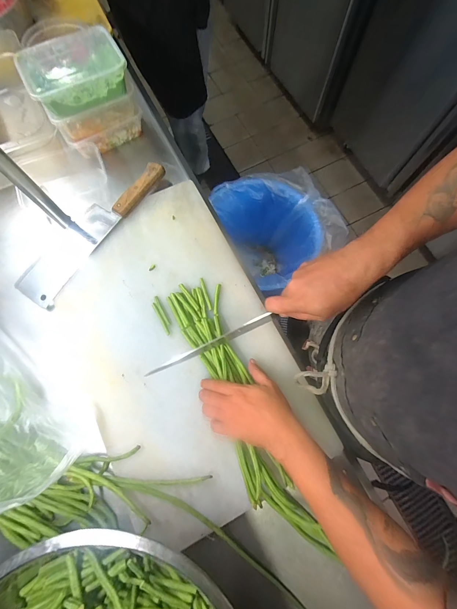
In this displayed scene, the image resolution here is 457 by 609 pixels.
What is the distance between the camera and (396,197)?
1.460 meters

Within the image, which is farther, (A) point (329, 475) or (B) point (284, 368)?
(B) point (284, 368)

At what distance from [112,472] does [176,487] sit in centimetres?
10.6

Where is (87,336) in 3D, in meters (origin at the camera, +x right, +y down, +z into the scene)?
(-0.262, 0.060, 0.492)

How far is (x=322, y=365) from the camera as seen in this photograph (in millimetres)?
421

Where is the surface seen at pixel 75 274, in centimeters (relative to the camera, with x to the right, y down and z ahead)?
(-29.4, -5.8, 51.0)

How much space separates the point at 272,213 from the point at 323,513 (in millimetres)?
1070

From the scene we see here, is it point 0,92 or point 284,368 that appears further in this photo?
point 0,92

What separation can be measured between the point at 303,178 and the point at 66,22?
2.561ft

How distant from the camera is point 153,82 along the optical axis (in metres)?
1.056

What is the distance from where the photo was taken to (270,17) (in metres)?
1.507

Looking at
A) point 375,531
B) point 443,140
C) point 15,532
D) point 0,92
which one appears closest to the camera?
point 375,531

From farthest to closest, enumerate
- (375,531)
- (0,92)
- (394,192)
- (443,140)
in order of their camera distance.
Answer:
(394,192), (443,140), (0,92), (375,531)

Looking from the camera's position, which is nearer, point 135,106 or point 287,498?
point 287,498

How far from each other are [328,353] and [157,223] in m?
0.405

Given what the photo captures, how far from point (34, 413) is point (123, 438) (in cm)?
13.8

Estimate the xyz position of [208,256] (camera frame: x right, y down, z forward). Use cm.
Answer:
(-4.0, -9.5, 52.4)

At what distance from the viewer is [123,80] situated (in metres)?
0.489

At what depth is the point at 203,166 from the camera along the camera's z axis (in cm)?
147.8

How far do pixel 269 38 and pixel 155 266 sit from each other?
2.006m

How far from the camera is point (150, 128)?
2.016ft

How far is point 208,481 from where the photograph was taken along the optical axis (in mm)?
408

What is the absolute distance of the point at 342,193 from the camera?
1648mm
